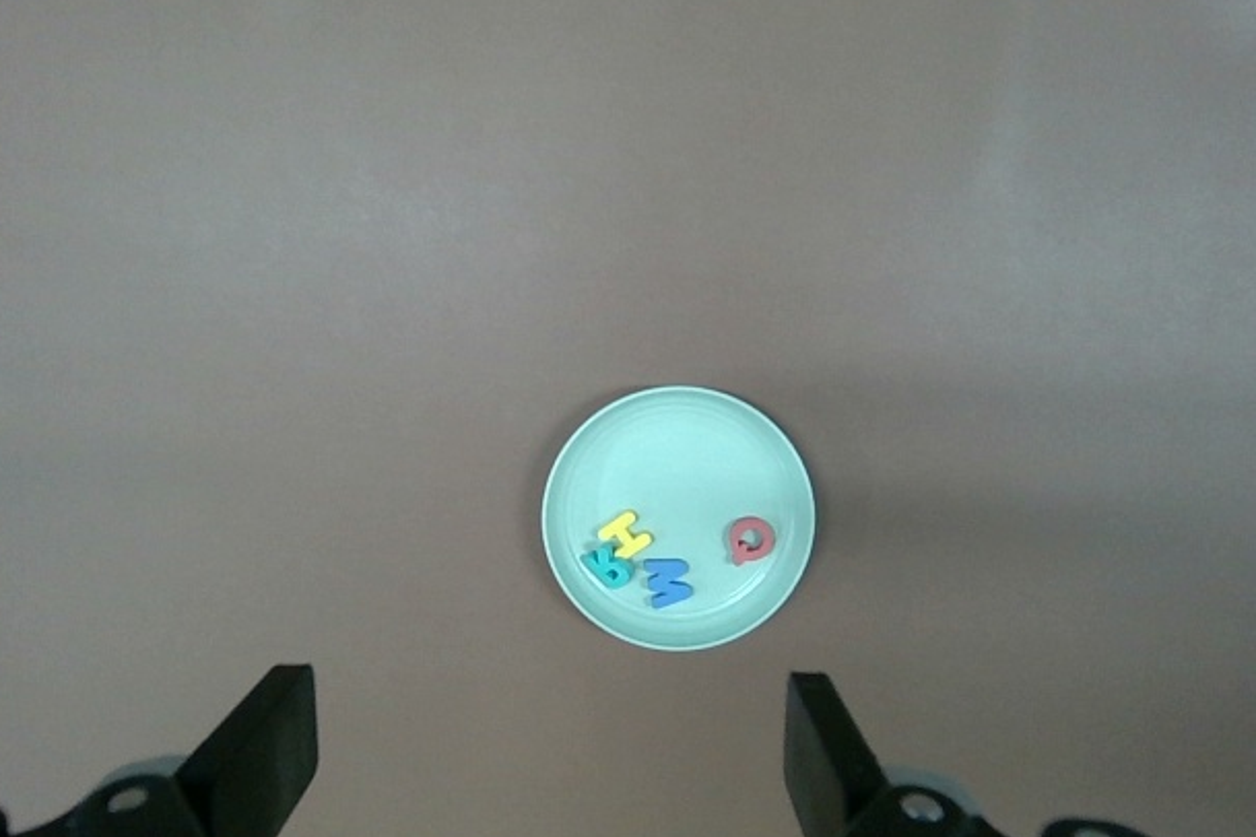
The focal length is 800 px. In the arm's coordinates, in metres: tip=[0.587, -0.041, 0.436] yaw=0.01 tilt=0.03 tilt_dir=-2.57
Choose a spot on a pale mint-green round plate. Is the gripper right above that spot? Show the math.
Pale mint-green round plate: pixel (685, 458)
Spot straight below the gripper: (603, 434)
Gap right in the image: about 0.061 m
Gap up in the image: about -0.020 m
Image right, in the arm's axes = (cos(yaw), sin(yaw)) = (cos(0.01), sin(0.01)) = (1.000, 0.010)
Image up, in the arm's axes = (-sin(yaw), cos(yaw)) = (-0.010, 1.000)
Move = gap right * image right + gap up * image up = 0.061 * (1.000, 0.010) + (-0.020) * (-0.010, 1.000) = (0.061, -0.019) m
Target = tip + move = (0.587, -0.041) + (0.061, -0.019) = (0.648, -0.060) m
Length of the move = sqrt(0.061^2 + (-0.019)^2) = 0.064 m
Lined up (within 0.02 m)? 0.064 >= 0.02, so no
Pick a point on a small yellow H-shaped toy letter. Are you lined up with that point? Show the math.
Small yellow H-shaped toy letter: pixel (617, 530)
Spot straight below the gripper: (603, 434)
Gap right in the image: about 0.009 m
Gap up in the image: about -0.074 m
Image right, in the arm's axes = (cos(yaw), sin(yaw)) = (cos(0.01), sin(0.01)) = (1.000, 0.010)
Image up, in the arm's axes = (-sin(yaw), cos(yaw)) = (-0.010, 1.000)
Move = gap right * image right + gap up * image up = 0.009 * (1.000, 0.010) + (-0.074) * (-0.010, 1.000) = (0.010, -0.074) m
Target = tip + move = (0.587, -0.041) + (0.010, -0.074) = (0.597, -0.115) m
Length of the move = sqrt(0.010^2 + (-0.074)^2) = 0.075 m
Lined up (within 0.02 m)? 0.075 >= 0.02, so no
